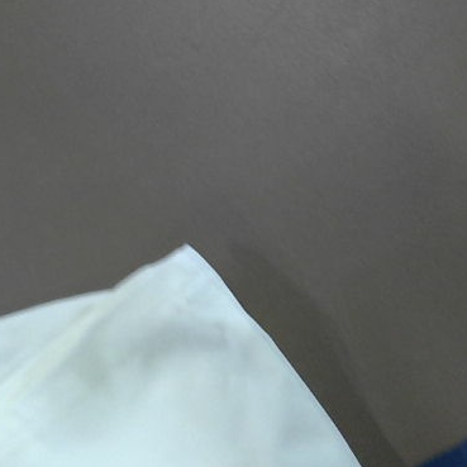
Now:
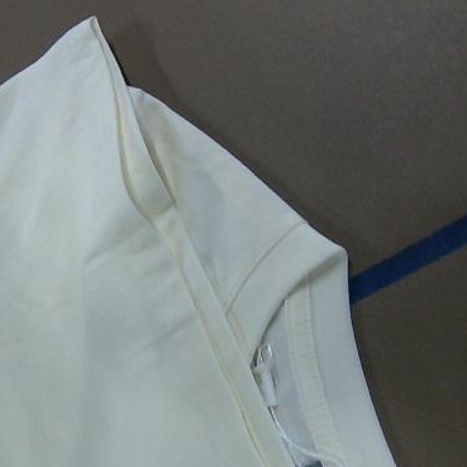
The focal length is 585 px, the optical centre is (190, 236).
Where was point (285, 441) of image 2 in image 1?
out of view
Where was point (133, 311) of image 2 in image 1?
out of view
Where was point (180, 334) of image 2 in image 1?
out of view
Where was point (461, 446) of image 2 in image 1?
out of view
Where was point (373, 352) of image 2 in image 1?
out of view
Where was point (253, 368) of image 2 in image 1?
out of view
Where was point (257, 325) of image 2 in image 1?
out of view
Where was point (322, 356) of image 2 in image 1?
out of view
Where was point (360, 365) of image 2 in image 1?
out of view
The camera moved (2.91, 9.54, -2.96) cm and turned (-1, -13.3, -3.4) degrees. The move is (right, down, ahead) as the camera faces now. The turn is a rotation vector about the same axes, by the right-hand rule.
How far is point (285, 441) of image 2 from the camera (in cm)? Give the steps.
In image 1: out of view, so can't triangulate
Estimated depth ~ 25.0 cm
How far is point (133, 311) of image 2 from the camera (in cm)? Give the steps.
In image 1: out of view, so can't triangulate
Estimated depth ~ 29.9 cm
